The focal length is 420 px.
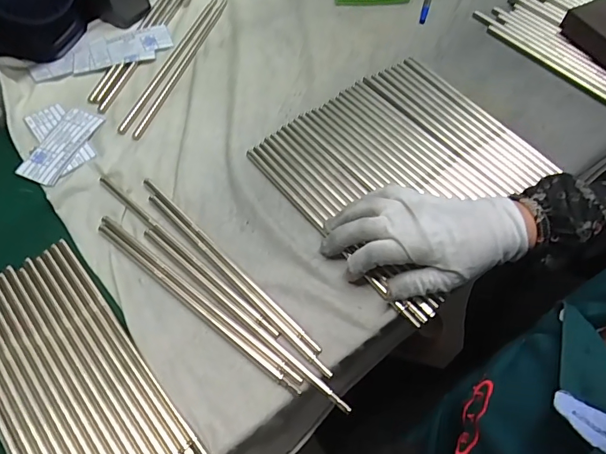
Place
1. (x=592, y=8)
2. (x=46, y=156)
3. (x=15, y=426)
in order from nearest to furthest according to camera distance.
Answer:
(x=15, y=426), (x=46, y=156), (x=592, y=8)

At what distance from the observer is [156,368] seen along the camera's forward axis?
33.8 cm

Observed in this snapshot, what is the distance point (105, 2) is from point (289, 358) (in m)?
0.48

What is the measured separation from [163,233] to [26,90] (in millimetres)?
265

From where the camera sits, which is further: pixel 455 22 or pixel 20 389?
pixel 455 22

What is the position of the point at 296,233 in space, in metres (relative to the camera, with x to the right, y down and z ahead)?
(-0.006, 0.006, 0.395)

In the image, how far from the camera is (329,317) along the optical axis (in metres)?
0.35

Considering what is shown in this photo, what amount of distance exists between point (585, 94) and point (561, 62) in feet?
0.18

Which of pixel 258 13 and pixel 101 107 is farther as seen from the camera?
pixel 258 13

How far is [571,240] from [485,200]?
7.2 cm

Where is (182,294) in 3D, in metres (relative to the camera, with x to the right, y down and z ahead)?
(-0.104, 0.058, 0.366)

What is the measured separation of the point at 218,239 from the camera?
391 millimetres

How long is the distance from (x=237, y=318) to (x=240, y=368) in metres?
0.04

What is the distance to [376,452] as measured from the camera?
0.47 m

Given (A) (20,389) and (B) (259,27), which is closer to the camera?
(A) (20,389)

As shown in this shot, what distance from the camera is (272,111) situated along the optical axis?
472 millimetres

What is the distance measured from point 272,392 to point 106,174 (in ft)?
0.88

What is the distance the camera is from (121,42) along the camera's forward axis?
515mm

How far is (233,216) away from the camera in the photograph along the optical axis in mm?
406

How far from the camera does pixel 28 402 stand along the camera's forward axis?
12.86 inches

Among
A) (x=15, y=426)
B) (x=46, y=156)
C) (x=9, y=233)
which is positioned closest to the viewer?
(x=15, y=426)

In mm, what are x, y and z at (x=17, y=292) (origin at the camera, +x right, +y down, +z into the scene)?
(-249, 57, 369)

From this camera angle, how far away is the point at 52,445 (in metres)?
0.31
